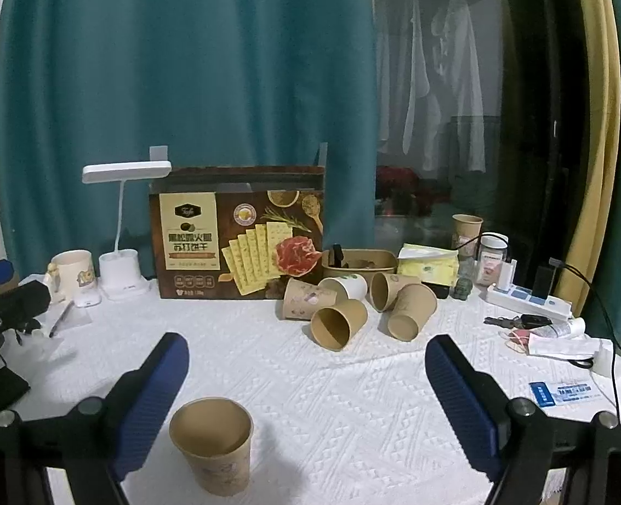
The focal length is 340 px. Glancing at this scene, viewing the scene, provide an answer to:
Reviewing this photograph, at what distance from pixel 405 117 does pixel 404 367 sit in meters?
1.041

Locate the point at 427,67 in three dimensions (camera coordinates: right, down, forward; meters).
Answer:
(0.479, -0.750, 1.161)

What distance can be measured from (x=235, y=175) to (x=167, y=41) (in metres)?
0.336

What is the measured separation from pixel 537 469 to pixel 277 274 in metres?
0.602

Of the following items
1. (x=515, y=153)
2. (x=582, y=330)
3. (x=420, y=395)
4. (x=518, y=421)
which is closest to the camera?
(x=518, y=421)

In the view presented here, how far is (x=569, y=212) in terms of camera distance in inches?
34.03

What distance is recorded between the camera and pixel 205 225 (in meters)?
0.593

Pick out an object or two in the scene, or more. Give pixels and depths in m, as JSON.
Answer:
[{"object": "cracker box", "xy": [240, 239], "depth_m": 0.610}, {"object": "lamp", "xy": [121, 272], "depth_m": 0.627}]

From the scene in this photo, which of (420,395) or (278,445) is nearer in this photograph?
(278,445)

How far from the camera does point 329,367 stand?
45.8cm

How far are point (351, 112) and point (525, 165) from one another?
0.843 meters

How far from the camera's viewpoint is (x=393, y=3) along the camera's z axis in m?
1.017

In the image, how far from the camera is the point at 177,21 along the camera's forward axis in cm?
53.0

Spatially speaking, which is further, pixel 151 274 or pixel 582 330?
pixel 151 274

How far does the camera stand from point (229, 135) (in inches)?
25.75

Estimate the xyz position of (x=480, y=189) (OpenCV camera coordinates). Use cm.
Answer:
(73.2, -26.7, 130.0)

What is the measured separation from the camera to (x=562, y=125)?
0.855 m

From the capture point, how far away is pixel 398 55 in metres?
1.102
